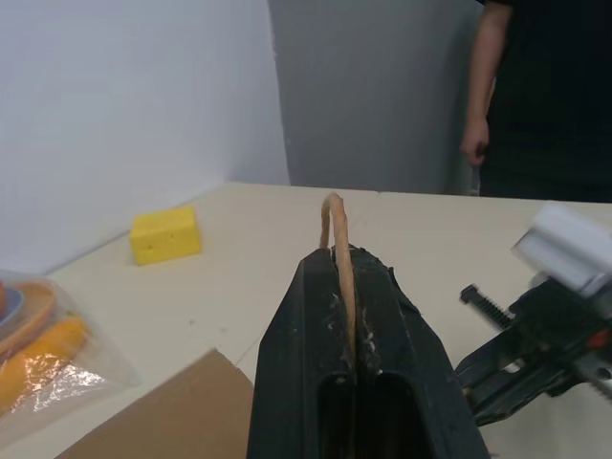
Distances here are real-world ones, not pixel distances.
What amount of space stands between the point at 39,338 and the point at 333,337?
40.9 centimetres

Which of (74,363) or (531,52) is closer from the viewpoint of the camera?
(74,363)

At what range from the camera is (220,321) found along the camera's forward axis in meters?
0.418

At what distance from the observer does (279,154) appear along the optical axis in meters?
1.114

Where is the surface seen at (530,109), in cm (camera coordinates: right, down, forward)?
(52.2, -28.6, 87.0)

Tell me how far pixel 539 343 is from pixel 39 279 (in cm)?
53.5

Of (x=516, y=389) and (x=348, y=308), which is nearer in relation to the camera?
(x=348, y=308)

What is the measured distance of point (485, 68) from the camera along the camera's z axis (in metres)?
0.914

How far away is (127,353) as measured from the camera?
1.258 ft

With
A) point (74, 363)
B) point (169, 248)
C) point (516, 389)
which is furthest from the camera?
point (169, 248)

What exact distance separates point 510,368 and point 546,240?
79 millimetres

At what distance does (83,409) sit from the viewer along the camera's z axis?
32.1cm

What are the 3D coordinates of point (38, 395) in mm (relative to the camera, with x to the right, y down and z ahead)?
(-235, 144, 328)

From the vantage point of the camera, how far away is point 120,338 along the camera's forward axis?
0.405 meters

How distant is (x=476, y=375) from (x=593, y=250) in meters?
0.083

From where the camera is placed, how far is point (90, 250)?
0.629 meters

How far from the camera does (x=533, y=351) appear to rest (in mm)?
185

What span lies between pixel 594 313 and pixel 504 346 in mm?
45

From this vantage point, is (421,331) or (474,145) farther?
(474,145)

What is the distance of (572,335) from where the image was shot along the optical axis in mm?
169

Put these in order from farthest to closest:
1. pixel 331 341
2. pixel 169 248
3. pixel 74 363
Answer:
pixel 169 248
pixel 74 363
pixel 331 341

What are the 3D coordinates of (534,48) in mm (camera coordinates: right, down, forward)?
(509, -411, 833)

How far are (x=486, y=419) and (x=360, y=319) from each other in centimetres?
15.5
